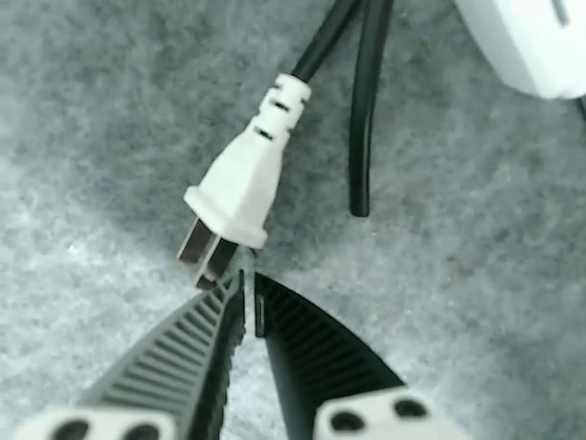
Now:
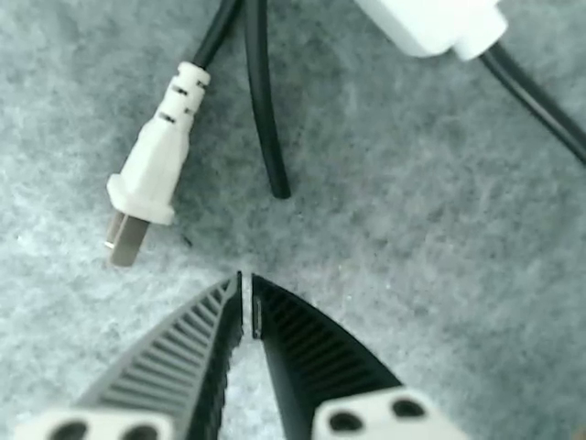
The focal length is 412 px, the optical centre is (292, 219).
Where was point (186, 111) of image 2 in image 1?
[285, 128]
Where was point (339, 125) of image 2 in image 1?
[426, 146]
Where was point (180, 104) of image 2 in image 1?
[281, 121]
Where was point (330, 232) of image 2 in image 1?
[401, 250]
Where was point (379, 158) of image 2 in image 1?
[460, 180]
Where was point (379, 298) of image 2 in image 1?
[437, 312]
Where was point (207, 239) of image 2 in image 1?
[274, 253]
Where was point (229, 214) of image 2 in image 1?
[301, 230]
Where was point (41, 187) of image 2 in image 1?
[101, 195]
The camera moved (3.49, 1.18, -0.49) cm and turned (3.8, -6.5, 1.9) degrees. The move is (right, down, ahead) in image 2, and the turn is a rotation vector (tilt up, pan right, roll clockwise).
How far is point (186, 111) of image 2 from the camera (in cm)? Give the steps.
Same point in image 1: (285, 128)
Lens distortion: small
Corrected for the turn = (285, 128) rotated by (-3.8, 6.5, -1.9) degrees = (329, 156)
Disparity in x = 329 − 186 = 143 px
Pixels from centre = 329 − 292 = 37 px
Depth = (focal length × move right − pixels from centre × move ahead) ÷ disparity = (412 × 3.49 − 37 × (-0.49)) ÷ 143 = (1437.88 − (-18.13)) ÷ 143 = 1456.01 ÷ 143 = 10.2 cm
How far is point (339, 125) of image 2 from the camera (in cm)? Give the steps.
Same point in image 1: (426, 146)
Lens distortion: small
Corrected for the turn = (426, 146) rotated by (-3.8, 6.5, -1.9) degrees = (476, 166)
Disparity in x = 476 − 339 = 137 px
Pixels from centre = 476 − 292 = 184 px
Depth = (focal length × move right − pixels from centre × move ahead) ÷ disparity = (412 × 3.49 − 184 × (-0.49)) ÷ 137 = (1437.88 − (-90.16)) ÷ 137 = 1528.04 ÷ 137 = 11.2 cm
